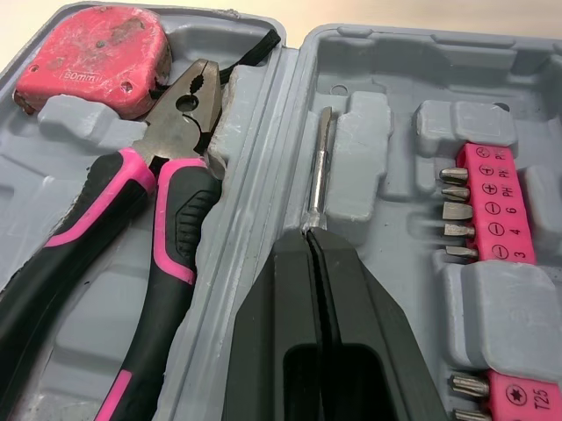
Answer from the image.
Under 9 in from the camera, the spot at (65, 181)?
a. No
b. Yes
b
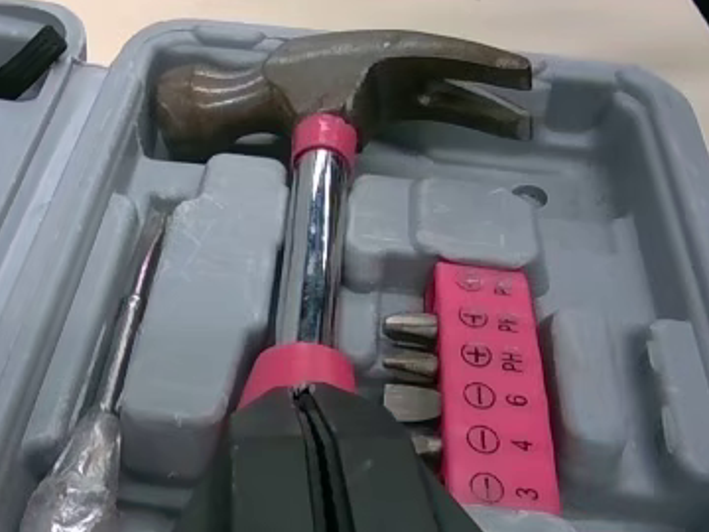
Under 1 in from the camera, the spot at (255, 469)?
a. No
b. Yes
a
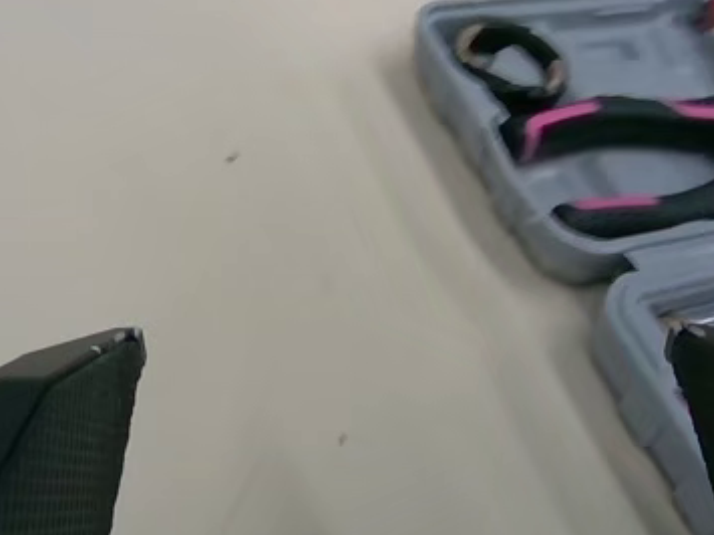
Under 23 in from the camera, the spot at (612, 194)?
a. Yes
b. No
a
